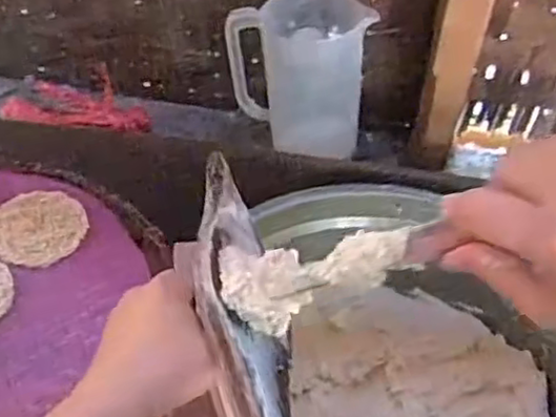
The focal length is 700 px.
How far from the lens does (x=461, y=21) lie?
673 millimetres

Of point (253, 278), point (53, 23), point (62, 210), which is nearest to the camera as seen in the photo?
point (253, 278)

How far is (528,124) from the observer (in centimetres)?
89.0

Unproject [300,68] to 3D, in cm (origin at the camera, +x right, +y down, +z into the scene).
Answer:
(2.4, -14.8, 76.6)

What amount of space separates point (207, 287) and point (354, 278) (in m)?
0.08

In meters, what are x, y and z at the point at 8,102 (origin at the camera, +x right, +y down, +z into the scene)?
(-0.336, -0.131, 0.897)

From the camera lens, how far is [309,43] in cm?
75.4

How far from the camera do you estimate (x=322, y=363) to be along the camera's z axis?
708 mm

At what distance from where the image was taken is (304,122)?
0.80 metres

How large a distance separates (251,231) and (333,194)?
0.28 metres

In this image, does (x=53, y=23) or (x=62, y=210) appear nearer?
(x=62, y=210)

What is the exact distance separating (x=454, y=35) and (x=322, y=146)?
0.20 metres

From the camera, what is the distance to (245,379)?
13.01 inches

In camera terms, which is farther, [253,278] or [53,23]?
[53,23]

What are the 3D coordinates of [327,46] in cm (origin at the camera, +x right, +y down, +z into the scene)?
(5.3, -17.0, 76.1)

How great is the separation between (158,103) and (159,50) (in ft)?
0.23

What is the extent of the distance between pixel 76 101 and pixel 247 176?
0.914ft

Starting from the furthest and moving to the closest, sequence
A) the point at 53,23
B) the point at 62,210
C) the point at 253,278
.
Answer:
the point at 53,23, the point at 62,210, the point at 253,278

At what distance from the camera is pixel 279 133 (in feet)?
2.69

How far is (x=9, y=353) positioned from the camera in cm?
53.7

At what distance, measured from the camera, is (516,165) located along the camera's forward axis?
0.30 metres

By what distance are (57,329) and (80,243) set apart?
0.08 m
